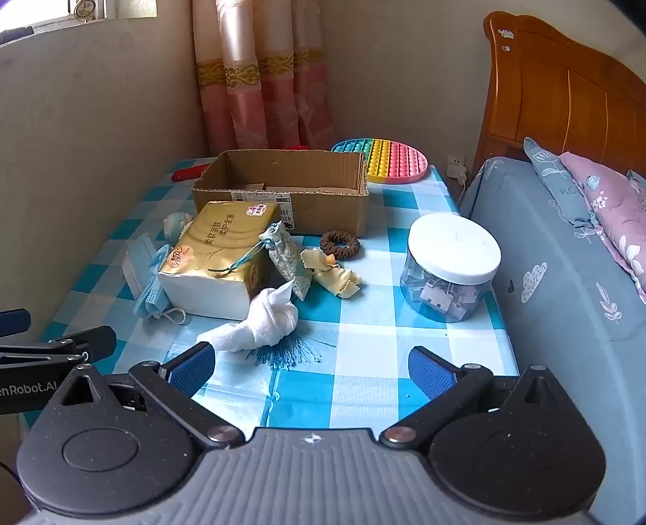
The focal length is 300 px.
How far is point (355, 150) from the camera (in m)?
0.578
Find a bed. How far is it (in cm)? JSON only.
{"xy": [565, 291], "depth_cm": 50.1}
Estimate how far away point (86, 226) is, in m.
0.365
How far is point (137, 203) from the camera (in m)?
0.489
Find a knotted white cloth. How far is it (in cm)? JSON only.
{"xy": [266, 318], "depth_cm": 25.6}
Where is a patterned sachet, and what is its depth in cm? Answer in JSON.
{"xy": [289, 265], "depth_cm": 29.3}
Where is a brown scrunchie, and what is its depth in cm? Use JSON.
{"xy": [339, 244], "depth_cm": 38.0}
